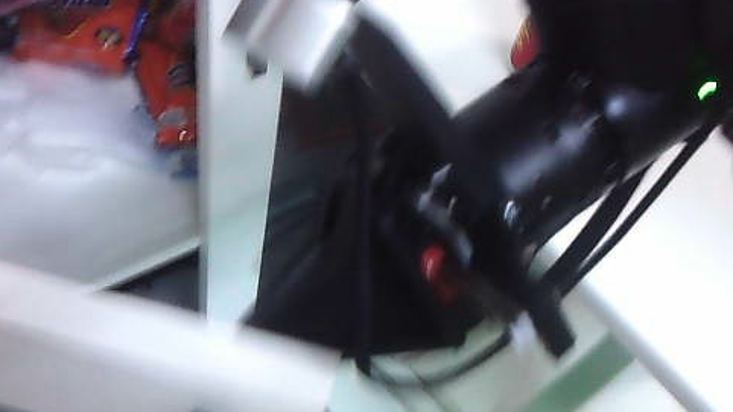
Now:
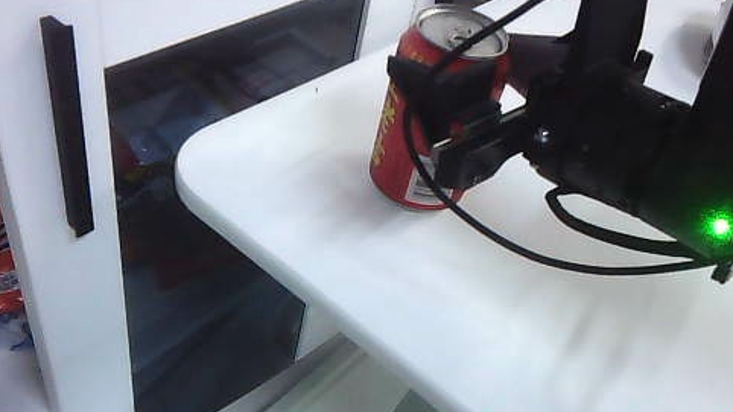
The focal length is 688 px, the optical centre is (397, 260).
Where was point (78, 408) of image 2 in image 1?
[220, 236]
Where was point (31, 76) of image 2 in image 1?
out of view
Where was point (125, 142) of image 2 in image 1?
hidden
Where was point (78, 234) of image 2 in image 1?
[253, 73]
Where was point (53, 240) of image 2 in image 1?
[233, 76]
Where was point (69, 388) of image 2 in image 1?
[218, 213]
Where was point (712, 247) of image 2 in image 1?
moved
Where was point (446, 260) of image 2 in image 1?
hidden
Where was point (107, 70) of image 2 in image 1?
out of view
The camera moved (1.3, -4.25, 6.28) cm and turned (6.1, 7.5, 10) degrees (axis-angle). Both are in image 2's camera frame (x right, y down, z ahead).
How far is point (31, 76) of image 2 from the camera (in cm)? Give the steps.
In image 1: out of view, so can't triangulate
Depth by eye ~ 36.8 cm
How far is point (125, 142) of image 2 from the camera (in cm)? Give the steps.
In image 1: hidden, so can't triangulate
Depth by eye ~ 45.5 cm
